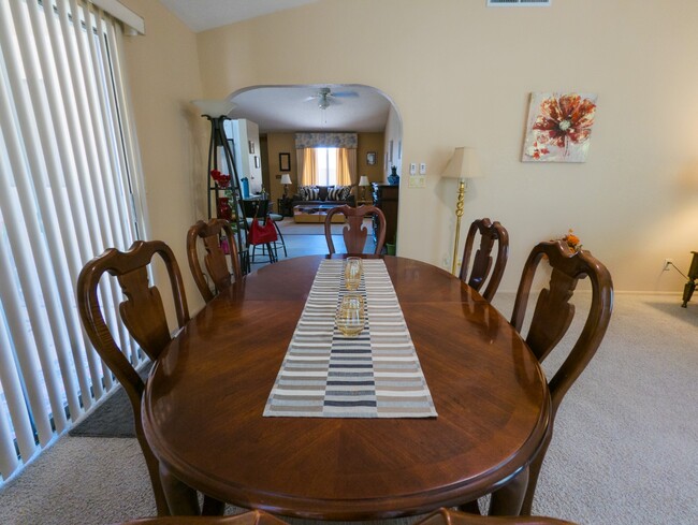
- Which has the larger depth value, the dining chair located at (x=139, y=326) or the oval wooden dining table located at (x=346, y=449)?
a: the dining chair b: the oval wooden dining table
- a
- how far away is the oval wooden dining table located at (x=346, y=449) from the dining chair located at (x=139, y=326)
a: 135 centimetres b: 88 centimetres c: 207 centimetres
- b
